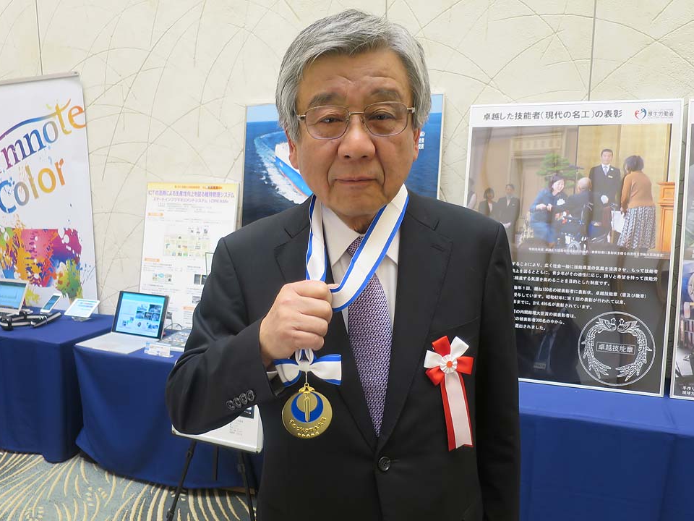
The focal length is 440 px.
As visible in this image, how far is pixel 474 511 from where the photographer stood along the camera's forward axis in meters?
0.97

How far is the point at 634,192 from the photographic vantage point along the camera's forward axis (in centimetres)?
202

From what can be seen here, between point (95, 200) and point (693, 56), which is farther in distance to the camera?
point (95, 200)

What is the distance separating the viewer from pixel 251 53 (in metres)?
2.77

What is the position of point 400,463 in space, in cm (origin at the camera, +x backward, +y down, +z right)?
(-86, 39, 10)

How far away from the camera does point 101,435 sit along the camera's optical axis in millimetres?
2670

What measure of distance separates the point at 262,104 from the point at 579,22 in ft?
5.82

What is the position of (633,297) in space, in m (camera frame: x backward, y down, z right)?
(-2.01, 0.16, 1.29)

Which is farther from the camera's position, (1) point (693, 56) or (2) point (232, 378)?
(1) point (693, 56)

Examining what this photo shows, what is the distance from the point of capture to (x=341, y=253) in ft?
3.04

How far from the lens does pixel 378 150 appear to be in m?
0.80

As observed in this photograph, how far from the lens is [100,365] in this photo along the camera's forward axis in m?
2.60

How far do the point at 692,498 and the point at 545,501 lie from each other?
503 millimetres

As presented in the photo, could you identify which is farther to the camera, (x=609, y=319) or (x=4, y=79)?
(x=4, y=79)

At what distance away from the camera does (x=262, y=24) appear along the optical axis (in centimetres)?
273

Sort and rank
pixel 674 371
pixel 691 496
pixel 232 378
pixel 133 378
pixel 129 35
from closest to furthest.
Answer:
pixel 232 378 < pixel 691 496 < pixel 674 371 < pixel 133 378 < pixel 129 35

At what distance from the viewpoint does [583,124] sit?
6.94ft

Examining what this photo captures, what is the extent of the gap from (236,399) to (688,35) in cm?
256

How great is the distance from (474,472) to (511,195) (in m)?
1.55

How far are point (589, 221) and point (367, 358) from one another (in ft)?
5.44

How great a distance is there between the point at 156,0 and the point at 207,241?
168 cm

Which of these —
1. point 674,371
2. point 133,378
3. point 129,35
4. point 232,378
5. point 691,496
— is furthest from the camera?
point 129,35

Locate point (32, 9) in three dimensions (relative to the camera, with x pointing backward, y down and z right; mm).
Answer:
(-3290, -1913, -2401)
